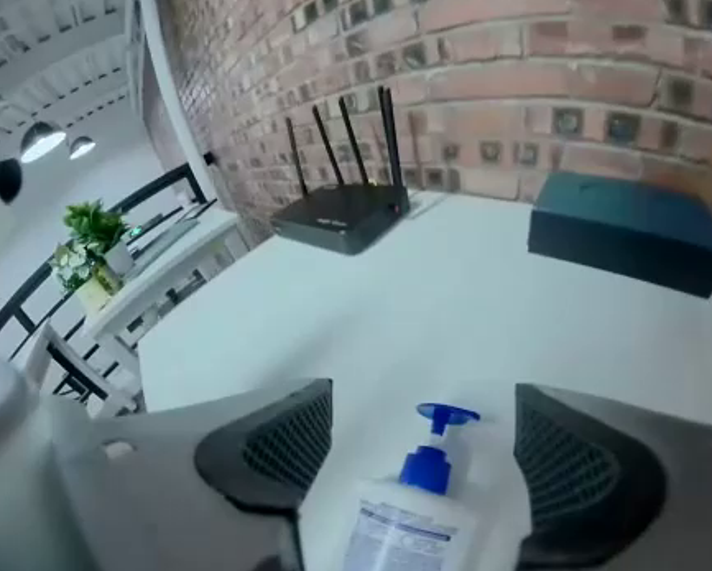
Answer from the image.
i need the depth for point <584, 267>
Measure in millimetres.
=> Approx. 215 millimetres.
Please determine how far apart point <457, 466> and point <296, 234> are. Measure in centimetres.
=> Approx. 42.2 centimetres.
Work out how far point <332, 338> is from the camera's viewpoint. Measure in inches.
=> Approx. 10.9 inches.
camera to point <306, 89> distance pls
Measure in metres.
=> Approx. 0.551 metres.
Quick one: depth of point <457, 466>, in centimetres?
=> Approx. 14.8 centimetres.
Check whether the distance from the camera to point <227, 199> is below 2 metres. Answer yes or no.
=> Yes.
